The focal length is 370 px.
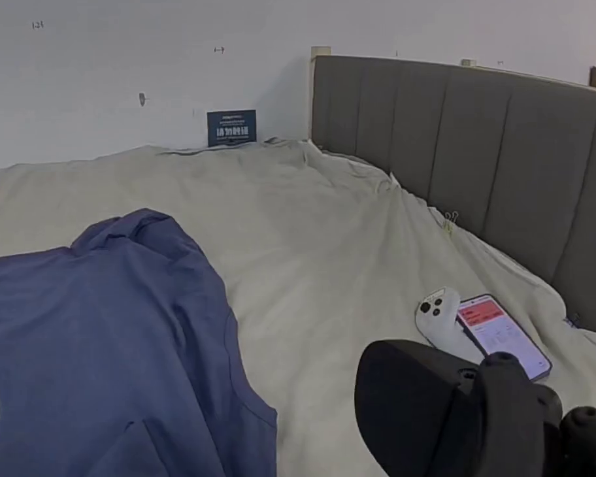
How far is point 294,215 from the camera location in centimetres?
71.5

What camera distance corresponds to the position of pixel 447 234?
2.140 feet

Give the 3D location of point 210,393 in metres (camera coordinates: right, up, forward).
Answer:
(-0.077, -0.157, 0.348)

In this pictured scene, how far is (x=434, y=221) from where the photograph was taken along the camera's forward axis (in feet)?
2.211

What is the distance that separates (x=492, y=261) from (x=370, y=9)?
1123 millimetres

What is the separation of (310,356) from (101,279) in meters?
0.296

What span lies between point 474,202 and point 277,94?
0.858 m

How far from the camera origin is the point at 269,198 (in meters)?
0.779

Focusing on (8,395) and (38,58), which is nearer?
(8,395)

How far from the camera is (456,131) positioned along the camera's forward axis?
0.644 meters

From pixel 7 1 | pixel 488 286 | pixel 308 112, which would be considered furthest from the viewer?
pixel 308 112

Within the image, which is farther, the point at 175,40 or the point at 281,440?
the point at 175,40

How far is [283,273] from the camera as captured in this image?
0.552 m

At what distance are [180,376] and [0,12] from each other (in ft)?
3.977

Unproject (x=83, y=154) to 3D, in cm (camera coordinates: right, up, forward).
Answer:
(-70.4, 26.9, 106.4)

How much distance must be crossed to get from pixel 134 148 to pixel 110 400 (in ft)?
3.301

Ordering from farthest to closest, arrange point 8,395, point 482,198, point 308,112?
point 308,112 → point 482,198 → point 8,395

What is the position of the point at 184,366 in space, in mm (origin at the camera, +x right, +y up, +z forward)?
(-112, -139, 371)

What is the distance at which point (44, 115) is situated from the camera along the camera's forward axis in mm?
949

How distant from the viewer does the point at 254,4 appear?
1074mm

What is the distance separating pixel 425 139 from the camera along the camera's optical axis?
72.9cm

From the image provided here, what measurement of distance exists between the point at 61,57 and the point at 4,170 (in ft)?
1.353
